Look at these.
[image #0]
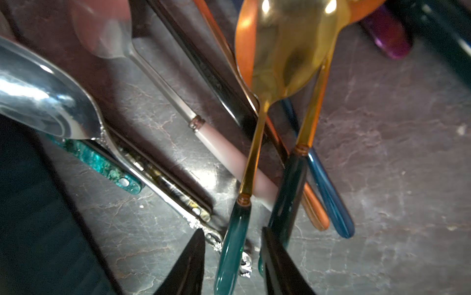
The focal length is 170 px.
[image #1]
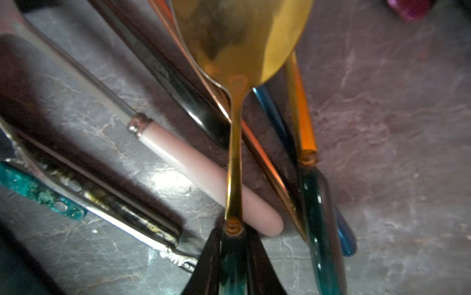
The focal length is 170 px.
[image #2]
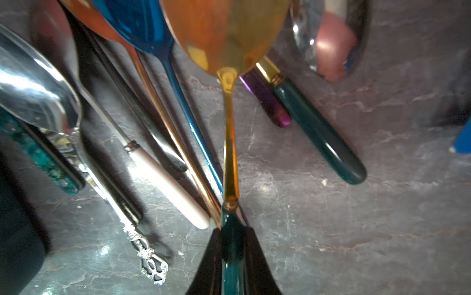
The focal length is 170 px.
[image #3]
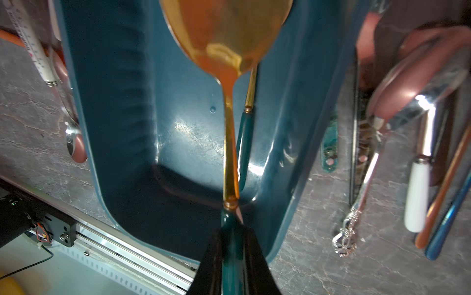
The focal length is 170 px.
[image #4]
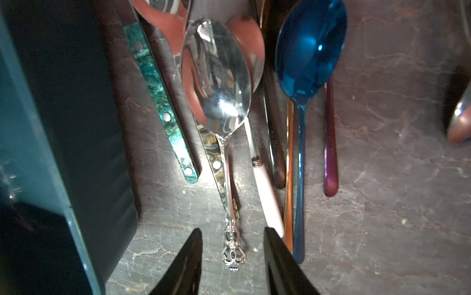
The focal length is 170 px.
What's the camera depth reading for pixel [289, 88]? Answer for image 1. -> 6.1 cm
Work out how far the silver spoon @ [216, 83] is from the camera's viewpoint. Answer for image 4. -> 9.2 cm
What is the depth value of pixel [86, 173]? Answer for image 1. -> 8.2 cm
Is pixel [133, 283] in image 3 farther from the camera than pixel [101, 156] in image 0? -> yes
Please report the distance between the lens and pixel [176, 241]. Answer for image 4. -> 18.2 cm
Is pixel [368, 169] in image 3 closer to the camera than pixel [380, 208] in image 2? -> no
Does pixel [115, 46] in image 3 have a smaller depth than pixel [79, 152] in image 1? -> no
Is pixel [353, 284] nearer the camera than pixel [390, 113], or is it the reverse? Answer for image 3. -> pixel [390, 113]
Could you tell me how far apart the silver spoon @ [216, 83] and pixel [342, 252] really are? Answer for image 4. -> 19.6 cm
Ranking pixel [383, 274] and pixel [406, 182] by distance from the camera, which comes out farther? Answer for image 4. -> pixel [383, 274]
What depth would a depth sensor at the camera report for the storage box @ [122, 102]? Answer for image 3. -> 15.5 cm
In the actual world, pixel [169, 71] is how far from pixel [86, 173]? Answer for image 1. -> 6.5 cm
